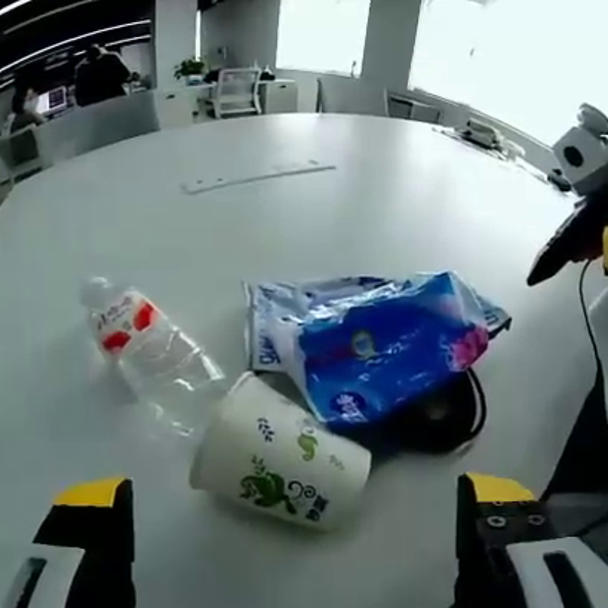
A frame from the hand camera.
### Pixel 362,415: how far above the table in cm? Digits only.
4.8

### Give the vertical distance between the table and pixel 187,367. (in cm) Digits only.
4.1

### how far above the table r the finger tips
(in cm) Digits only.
7.2

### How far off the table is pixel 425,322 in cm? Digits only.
6.4

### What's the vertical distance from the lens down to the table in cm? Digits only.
20.1

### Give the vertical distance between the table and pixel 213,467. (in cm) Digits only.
5.4

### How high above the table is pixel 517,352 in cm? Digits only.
0.0

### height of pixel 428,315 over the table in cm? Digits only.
6.7

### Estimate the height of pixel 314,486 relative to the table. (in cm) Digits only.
5.0

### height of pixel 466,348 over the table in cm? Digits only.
6.4

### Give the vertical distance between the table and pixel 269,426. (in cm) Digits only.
6.0

